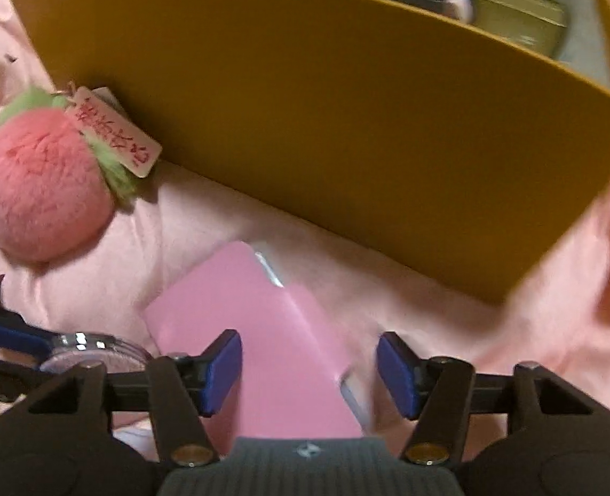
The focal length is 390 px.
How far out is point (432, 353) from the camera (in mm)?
154

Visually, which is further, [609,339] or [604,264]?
[604,264]

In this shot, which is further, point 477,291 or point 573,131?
point 477,291

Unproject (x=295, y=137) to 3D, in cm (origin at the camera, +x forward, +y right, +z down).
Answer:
(13.8, -0.3, -3.9)

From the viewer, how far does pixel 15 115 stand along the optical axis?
15.3cm

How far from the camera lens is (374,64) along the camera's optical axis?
97mm

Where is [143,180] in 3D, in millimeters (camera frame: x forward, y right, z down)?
(197, -85, -35)

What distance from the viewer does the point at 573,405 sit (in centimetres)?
6.3

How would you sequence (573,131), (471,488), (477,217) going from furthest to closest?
1. (477,217)
2. (573,131)
3. (471,488)

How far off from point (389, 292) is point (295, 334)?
44mm

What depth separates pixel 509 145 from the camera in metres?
0.094

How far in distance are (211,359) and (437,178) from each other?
0.086 m

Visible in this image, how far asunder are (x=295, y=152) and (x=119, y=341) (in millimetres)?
116

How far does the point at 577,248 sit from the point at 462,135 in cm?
11.3

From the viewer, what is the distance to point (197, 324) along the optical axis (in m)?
0.164

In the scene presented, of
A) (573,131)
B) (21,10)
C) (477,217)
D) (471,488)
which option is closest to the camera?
(471,488)

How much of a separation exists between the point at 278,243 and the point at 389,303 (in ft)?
0.181

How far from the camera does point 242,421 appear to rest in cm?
15.1

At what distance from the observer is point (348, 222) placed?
165mm

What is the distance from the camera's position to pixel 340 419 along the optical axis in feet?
0.479

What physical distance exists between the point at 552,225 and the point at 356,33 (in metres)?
0.081

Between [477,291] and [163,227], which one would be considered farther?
[163,227]

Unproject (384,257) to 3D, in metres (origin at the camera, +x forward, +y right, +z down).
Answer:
(0.172, 0.035, 0.004)
